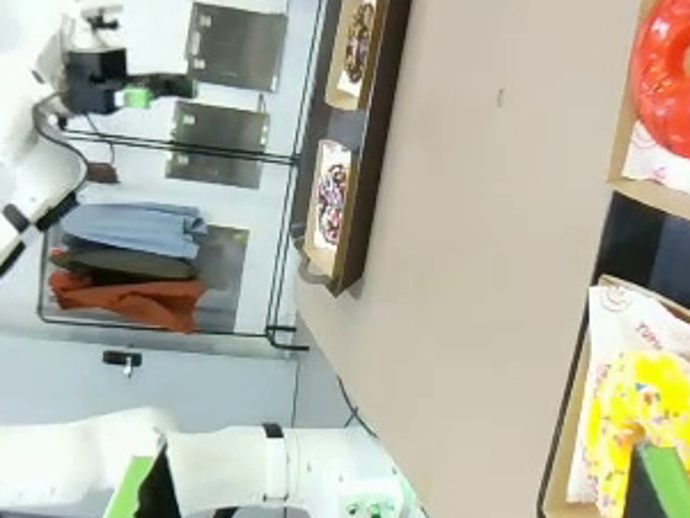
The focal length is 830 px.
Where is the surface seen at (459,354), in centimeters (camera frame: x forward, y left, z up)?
(65.5, -9.1, -7.6)

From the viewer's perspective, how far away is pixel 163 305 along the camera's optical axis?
4.285 m

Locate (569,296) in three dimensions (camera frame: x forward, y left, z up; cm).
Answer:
(50.4, -13.9, -2.4)

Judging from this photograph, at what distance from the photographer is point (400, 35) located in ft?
2.841

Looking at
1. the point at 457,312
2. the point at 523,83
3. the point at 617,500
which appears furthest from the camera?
the point at 457,312

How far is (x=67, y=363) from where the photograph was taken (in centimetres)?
432.0

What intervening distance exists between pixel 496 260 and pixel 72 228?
149.93 inches

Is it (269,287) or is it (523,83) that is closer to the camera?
(523,83)

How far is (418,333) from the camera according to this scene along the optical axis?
746 mm

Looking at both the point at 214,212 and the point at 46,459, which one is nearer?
the point at 46,459

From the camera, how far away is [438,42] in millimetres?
765

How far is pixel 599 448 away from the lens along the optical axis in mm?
398

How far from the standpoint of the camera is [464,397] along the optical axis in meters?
0.641

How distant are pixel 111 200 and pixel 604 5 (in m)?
3.997

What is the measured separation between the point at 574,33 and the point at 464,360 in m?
0.268

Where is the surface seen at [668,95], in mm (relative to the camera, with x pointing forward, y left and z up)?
(353, -146, 74)

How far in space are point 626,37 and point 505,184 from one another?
16.6 centimetres

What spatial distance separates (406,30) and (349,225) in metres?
0.218

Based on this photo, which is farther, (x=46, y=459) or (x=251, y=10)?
(x=251, y=10)

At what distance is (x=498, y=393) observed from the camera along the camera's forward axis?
586 mm

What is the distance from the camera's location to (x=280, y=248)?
4.505 meters

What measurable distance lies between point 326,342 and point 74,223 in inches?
132.75

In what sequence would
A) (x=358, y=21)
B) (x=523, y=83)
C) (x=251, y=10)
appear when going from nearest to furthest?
(x=523, y=83) → (x=358, y=21) → (x=251, y=10)
